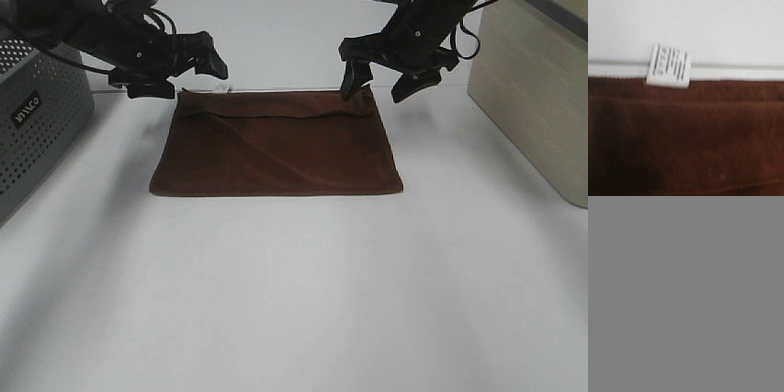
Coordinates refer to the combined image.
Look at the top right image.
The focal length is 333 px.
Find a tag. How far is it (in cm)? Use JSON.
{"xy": [668, 65], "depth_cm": 21.9}
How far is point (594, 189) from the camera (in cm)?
17.9
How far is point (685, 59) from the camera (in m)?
0.226
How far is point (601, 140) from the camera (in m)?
0.187
